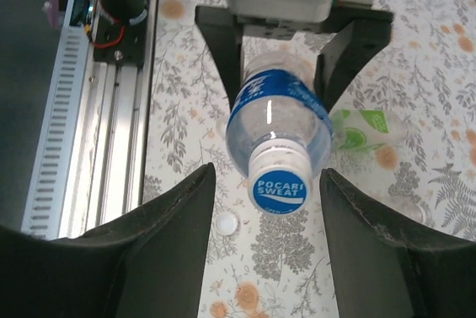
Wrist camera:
If someone pokes the left side of the blue-and-white cap seen at (280,185) from the camera's perspective, does it slide farther or closer with respect to the green-tinted bottle seen at (364,123)?
=> Closer
Which way could the loose white bottle cap seen at (226,223) slide in the image and risk hitting the green-tinted bottle seen at (364,123), left or right?
=> Right
Picture a shutter sliding up over the image from the bottom. Which gets covered first: the green-tinted bottle seen at (364,123) or the loose white bottle cap seen at (226,223)?
=> The loose white bottle cap
